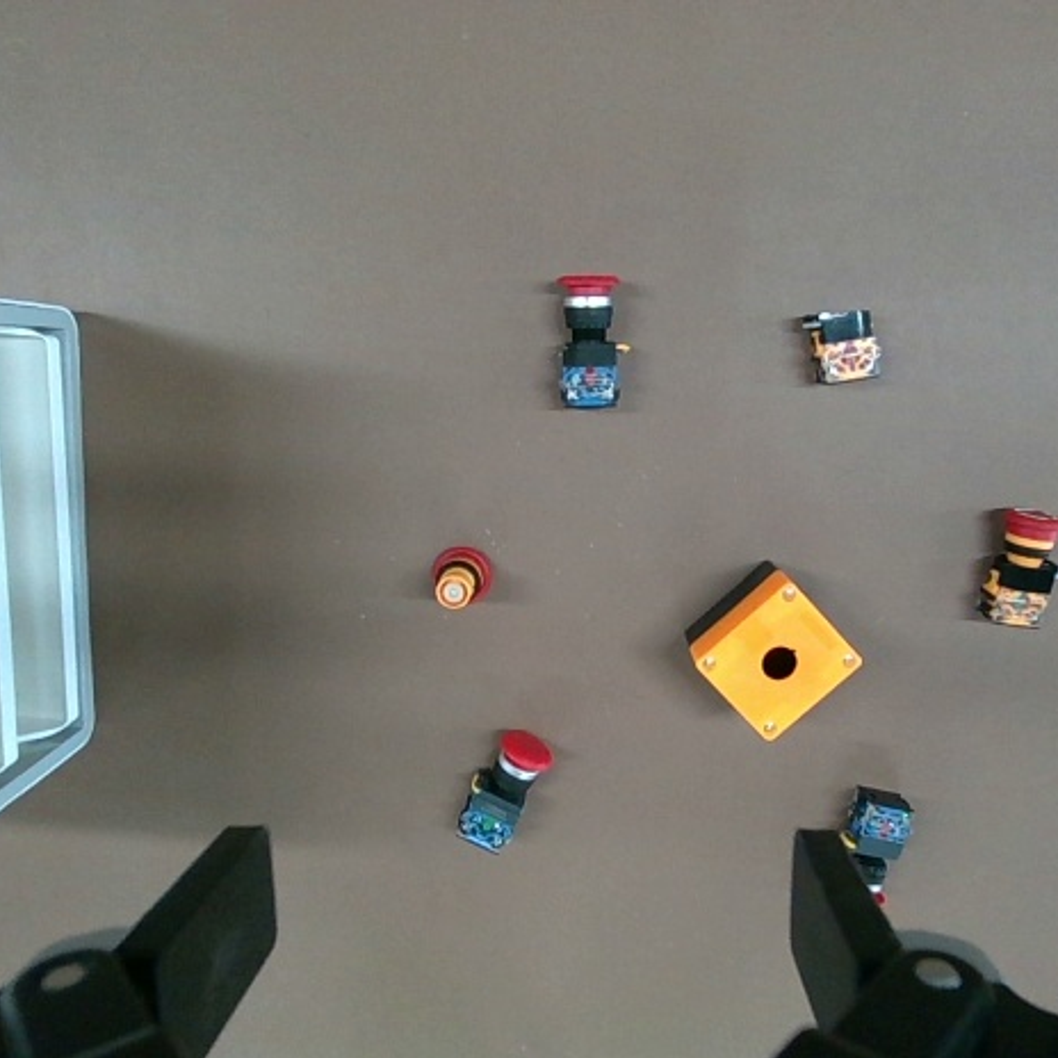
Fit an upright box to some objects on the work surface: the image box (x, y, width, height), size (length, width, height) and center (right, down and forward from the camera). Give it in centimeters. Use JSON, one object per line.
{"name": "yellow button box", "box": [686, 561, 176, 180], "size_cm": [8.0, 7.9, 6.4], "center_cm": [15.0, 7.2, 55.6]}

